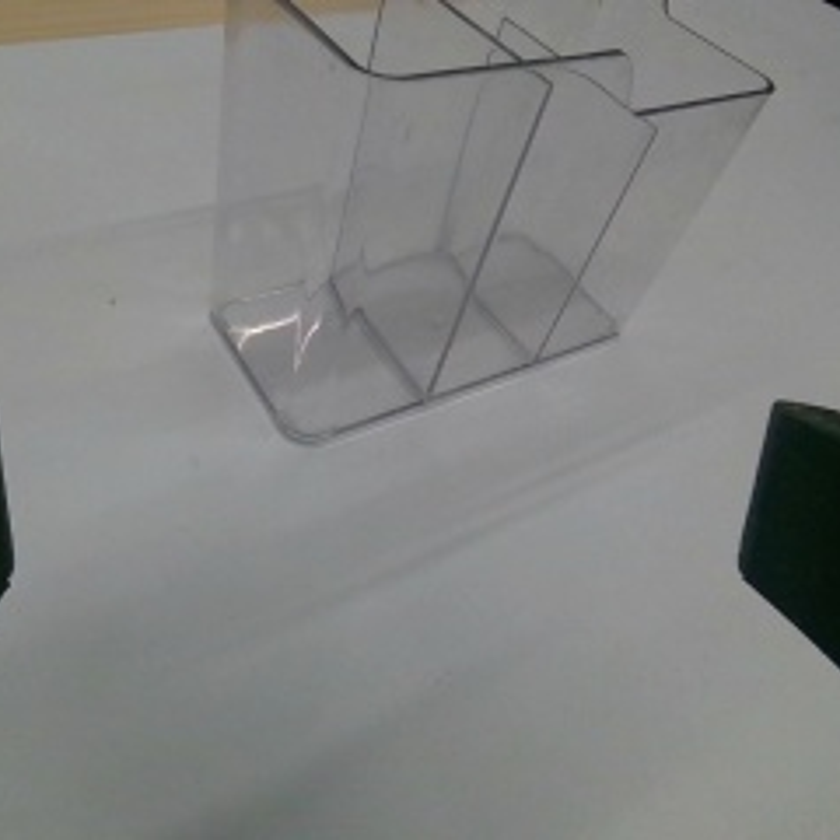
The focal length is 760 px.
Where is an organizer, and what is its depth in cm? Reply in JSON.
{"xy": [477, 148], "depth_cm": 14.9}
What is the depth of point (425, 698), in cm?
16.3
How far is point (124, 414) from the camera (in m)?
0.20
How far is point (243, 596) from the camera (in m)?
0.17
